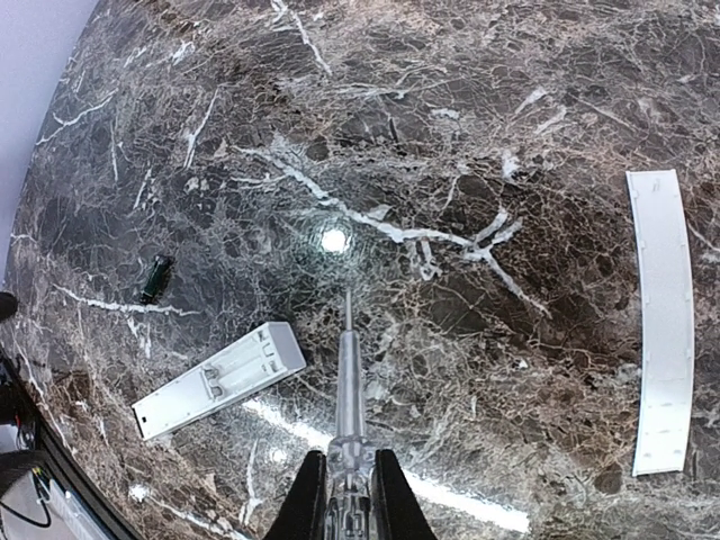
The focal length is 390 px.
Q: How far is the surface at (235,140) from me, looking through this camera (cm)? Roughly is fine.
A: 26 cm.
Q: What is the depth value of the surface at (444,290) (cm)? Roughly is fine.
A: Depth: 19 cm.
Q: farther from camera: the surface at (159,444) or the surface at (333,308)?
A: The more distant is the surface at (159,444).
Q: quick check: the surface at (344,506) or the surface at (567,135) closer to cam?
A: The surface at (344,506) is the nearer one.
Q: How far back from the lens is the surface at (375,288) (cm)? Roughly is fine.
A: Roughly 21 cm.
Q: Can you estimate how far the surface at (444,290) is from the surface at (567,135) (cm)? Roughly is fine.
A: 11 cm
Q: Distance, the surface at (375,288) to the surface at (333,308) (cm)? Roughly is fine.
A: Approximately 3 cm.
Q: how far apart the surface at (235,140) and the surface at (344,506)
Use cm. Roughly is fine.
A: The distance is about 25 cm.
